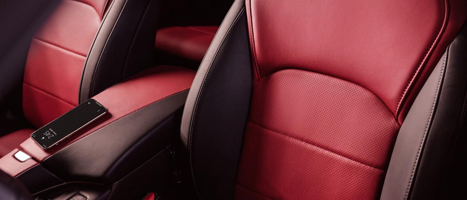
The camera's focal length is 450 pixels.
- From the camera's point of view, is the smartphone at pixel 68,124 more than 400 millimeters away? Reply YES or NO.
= YES
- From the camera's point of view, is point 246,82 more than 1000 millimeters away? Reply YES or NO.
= NO
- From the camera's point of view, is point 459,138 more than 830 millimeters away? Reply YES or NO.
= NO
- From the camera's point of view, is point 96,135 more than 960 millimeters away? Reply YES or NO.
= NO
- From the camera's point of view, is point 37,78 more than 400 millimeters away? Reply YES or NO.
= YES
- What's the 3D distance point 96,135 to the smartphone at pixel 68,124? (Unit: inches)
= 2.2
